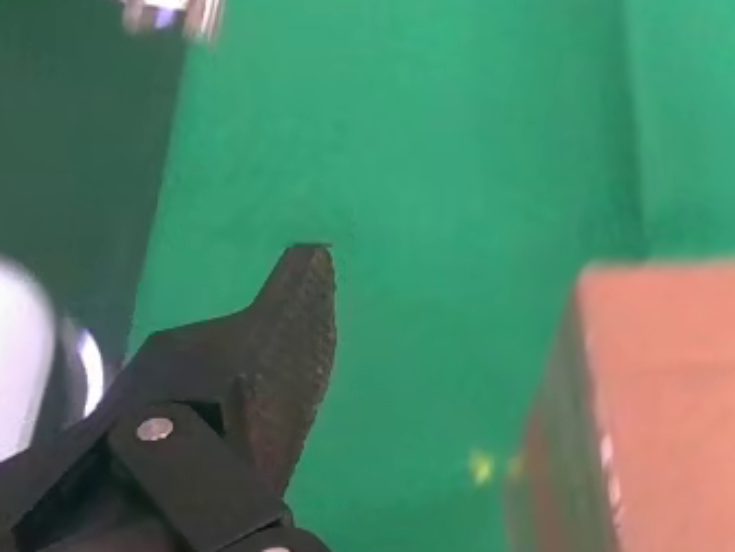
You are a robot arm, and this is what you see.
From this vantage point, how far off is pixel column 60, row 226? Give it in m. 0.589
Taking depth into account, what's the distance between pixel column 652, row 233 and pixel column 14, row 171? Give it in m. 0.374
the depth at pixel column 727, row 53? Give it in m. 0.573
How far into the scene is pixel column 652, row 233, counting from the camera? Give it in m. 0.525
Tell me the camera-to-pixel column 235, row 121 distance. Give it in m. 0.603
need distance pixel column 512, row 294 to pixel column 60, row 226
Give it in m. 0.260
